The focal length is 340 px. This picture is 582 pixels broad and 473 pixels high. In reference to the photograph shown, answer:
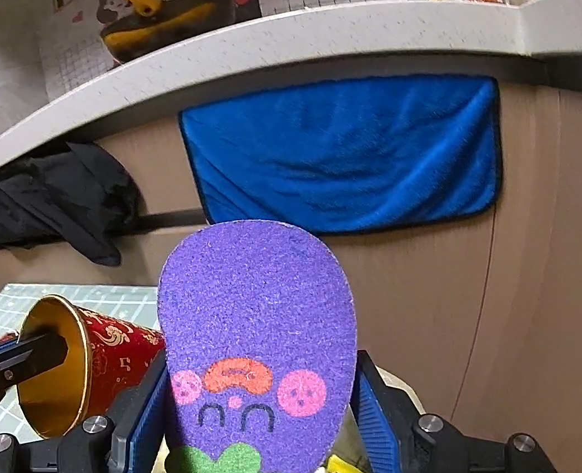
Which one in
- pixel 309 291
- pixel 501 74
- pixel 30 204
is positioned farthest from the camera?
pixel 30 204

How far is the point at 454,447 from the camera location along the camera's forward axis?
6.3cm

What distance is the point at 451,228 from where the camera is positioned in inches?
14.68

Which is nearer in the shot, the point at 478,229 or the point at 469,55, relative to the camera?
the point at 469,55

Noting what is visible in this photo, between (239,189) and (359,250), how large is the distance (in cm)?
16.2

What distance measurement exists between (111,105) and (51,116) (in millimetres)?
130

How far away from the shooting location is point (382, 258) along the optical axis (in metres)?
0.411

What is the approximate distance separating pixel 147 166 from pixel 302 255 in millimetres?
385

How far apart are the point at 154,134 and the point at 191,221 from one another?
0.435 feet

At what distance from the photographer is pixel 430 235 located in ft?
1.258

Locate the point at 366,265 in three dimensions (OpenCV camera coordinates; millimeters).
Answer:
(95, 35, 421)

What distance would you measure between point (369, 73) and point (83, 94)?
1.195 feet

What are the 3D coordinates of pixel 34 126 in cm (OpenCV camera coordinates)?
(-40.1, -18.9, 41.3)

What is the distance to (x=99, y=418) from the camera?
0.068 m

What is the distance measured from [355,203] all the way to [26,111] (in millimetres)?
1286

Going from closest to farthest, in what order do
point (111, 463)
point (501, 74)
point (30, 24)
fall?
point (111, 463) → point (501, 74) → point (30, 24)

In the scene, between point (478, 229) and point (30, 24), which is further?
point (30, 24)

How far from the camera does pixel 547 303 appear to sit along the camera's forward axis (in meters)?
0.289

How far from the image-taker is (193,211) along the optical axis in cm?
44.9

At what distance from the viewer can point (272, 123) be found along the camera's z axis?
36.2cm

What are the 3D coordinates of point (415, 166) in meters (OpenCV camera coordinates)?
(0.134, -0.076, 0.346)

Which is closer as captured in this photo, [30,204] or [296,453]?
[296,453]

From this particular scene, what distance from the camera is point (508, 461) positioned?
0.057 metres
